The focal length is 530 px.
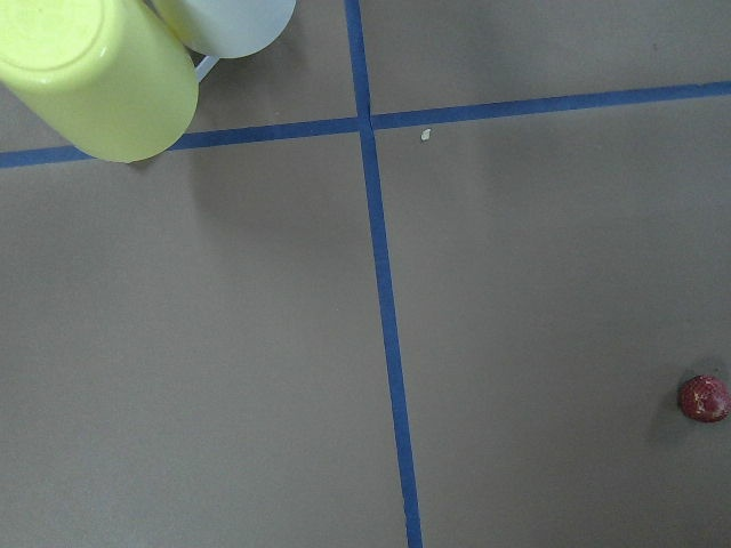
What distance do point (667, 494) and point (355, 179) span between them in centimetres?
30.3

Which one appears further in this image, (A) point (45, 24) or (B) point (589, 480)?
(B) point (589, 480)

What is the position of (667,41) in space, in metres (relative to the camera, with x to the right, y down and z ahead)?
(0.207, -0.162, 0.363)

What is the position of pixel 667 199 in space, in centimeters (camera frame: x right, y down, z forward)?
(20.6, -5.3, 36.3)

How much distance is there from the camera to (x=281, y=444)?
34.8 centimetres

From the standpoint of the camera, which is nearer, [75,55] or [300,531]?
[75,55]

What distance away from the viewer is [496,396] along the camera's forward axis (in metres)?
0.357

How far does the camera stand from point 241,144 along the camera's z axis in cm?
34.6

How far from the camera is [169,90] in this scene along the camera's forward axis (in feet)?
0.783

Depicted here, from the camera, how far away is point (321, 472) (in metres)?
0.350

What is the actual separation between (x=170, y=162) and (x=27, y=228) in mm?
99

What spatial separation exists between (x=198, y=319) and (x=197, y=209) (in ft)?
0.233

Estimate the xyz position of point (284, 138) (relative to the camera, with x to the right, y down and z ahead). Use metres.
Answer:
(-0.053, -0.091, 0.348)

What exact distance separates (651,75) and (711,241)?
0.121 metres

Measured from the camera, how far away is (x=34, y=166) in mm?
338

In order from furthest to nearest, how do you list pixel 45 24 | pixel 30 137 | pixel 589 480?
pixel 589 480 > pixel 30 137 > pixel 45 24

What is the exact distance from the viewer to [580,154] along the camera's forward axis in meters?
0.359

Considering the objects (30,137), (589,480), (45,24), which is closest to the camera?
(45,24)

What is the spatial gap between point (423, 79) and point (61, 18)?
8.83 inches

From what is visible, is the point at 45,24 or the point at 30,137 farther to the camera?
the point at 30,137

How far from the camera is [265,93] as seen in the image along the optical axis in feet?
1.137

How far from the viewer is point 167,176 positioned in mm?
343

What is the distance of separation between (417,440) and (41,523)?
24.8 centimetres
